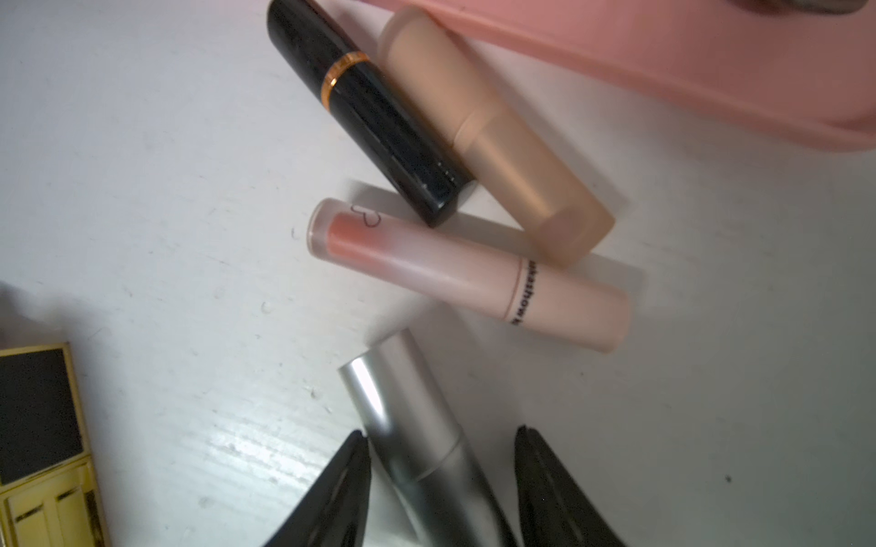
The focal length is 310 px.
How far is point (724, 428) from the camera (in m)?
0.095
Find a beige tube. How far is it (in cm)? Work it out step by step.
Location: (509, 158)
Opposite edges: (387, 24), (591, 249)
Apparent span = sqrt((591 - 387)**2 + (249 - 24)**2) = 304 px
Real span ~ 8.5 cm
Depth = focal length * real span / apparent span = 310 * 8.5 / 304 = 8.7 cm
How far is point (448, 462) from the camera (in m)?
0.082
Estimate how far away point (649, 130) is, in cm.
10.0
